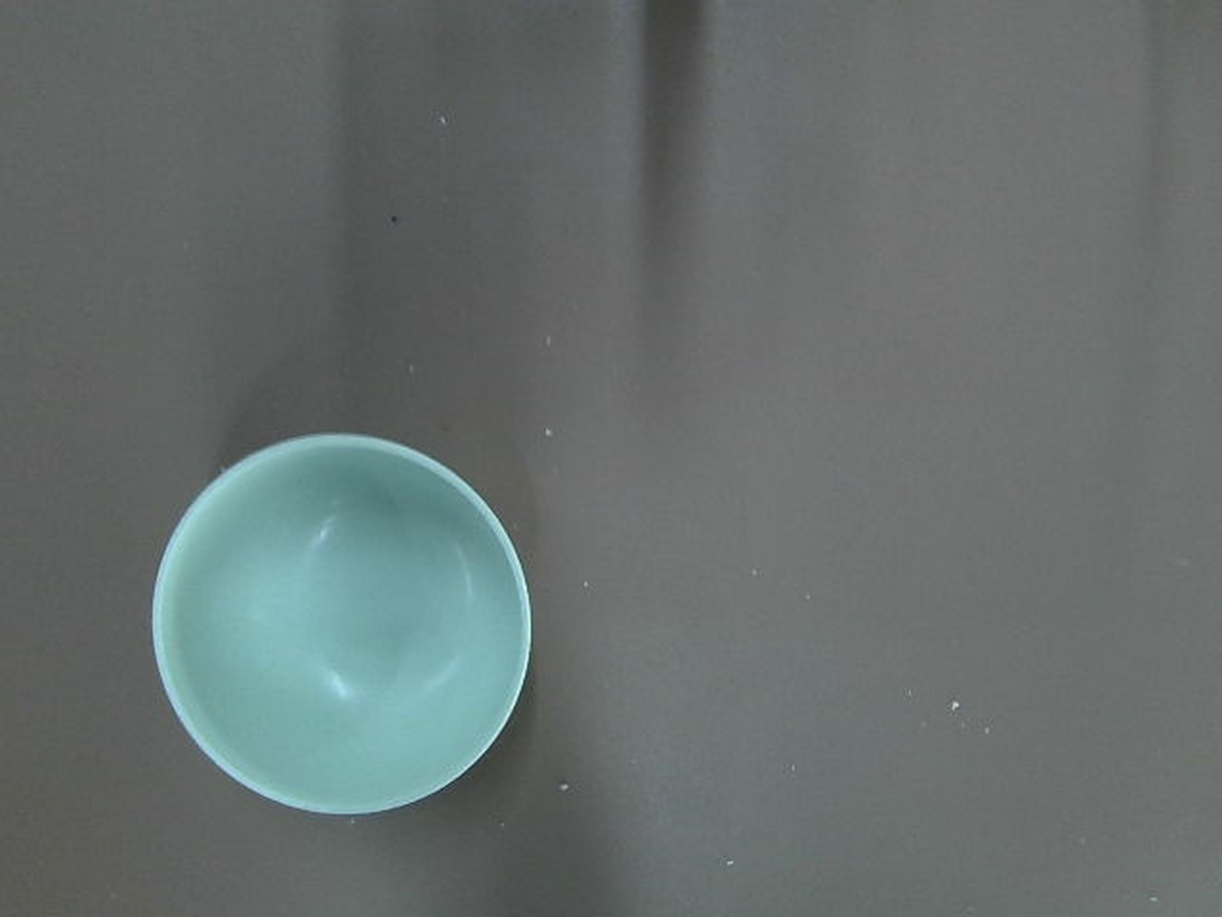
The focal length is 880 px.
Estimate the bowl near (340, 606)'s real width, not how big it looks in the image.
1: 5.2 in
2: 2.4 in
1
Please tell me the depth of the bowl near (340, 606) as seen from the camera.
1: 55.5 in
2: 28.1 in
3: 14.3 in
3
